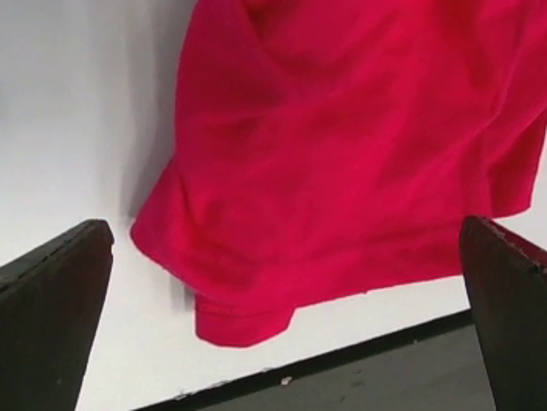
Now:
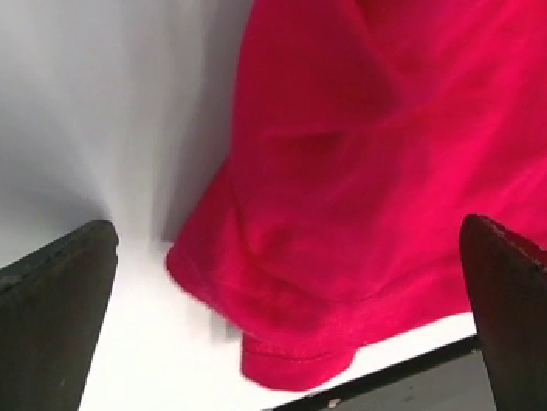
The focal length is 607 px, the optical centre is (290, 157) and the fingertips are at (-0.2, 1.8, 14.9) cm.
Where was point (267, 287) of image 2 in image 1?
[209, 251]
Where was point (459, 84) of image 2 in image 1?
[358, 91]
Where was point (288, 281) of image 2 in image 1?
[227, 246]
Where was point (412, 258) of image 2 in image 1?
[334, 234]
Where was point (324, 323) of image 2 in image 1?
[258, 282]
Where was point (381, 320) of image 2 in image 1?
[309, 285]
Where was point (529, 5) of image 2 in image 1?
[413, 31]
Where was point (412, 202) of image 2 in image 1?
[329, 186]
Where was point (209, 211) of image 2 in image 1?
[162, 188]
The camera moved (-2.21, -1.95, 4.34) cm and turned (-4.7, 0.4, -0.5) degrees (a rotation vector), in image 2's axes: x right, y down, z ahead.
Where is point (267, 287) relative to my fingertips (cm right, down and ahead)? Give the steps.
Match in image 1: (209, 251)
Lens distortion: small
Corrected for the turn = (209, 251) rotated by (4.7, -0.4, 0.5) degrees = (205, 200)
Parallax in y = 200 - 287 = -87 px
Pixels from centre = 200 - 157 = 43 px
Depth = (focal length * move down - pixels from centre * move ahead) / parallax = (607 * (-1.95) - 43 * 4.34) / (-87) = (-1183.65 - 186.62) / (-87) = -1370.27 / (-87) = 15.8 cm
Right of the camera = (x - centre x) * depth / focal length = (267 - 290) * 15.8 / 607 = -0.6 cm
Down from the camera = (y - centre y) * depth / focal length = (287 - 157) * 15.8 / 607 = 3.4 cm
Offset = (right, down, depth) - fingertips = (-0.6, 3.4, 15.8) - (-0.2, 1.8, 14.9) = (-0.4, 1.6, 0.9) cm
Would the fingertips close on that exact spot? maybe
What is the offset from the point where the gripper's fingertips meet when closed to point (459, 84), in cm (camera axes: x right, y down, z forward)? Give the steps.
Match in image 1: (358, 91)
Lens distortion: small
Corrected for the turn = (358, 91) rotated by (4.7, -0.4, 0.5) degrees = (355, 41)
Parallax in x = 355 - 459 = -104 px
Pixels from centre = 355 - 290 = 65 px
Depth = (focal length * move right - pixels from centre * move ahead) / parallax = (607 * (-2.21) - 65 * 4.34) / (-104) = (-1341.47 - 282.1) / (-104) = -1623.57 / (-104) = 15.6 cm
Right of the camera = (x - centre x) * depth / focal length = (459 - 290) * 15.6 / 607 = 4.3 cm
Down from the camera = (y - centre y) * depth / focal length = (84 - 157) * 15.6 / 607 = -1.9 cm
Offset = (right, down, depth) - fingertips = (4.3, -1.9, 15.6) - (-0.2, 1.8, 14.9) = (4.5, -3.7, 0.7) cm
Would the fingertips close on that exact spot? no
